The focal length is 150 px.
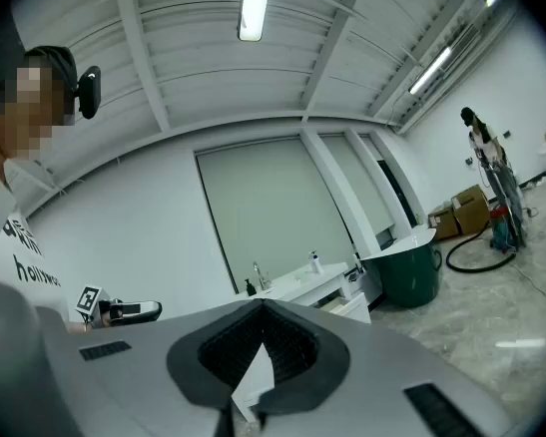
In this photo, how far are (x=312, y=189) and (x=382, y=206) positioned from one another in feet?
4.02

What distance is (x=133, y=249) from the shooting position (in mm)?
1055

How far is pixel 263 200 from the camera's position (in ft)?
5.54

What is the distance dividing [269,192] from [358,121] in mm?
2425

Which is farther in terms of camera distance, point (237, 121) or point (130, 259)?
point (237, 121)

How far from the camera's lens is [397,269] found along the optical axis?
0.98 m

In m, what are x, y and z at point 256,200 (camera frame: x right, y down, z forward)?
(-0.188, -0.207, 1.670)

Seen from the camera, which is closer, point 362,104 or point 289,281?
point 289,281

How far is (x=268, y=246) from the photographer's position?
1540 mm

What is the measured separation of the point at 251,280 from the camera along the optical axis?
1395mm

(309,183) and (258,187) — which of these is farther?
(309,183)

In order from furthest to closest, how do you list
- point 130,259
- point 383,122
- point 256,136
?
point 383,122
point 256,136
point 130,259

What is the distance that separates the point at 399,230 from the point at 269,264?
2092 millimetres

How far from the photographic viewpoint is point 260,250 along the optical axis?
1.51 meters

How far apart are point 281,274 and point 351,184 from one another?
1.62 metres

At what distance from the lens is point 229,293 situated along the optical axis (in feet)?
3.75

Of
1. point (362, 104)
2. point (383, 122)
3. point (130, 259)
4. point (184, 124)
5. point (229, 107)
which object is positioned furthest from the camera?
point (383, 122)

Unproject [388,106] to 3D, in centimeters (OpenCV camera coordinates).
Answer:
(230.9, -224.7, 221.9)

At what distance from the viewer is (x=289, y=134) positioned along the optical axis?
2.05 metres

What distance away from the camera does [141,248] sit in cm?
107.7

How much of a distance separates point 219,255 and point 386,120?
3943mm

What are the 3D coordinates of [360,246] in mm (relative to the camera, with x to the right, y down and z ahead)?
(1087, 343, 1711)

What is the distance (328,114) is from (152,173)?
8.295 ft
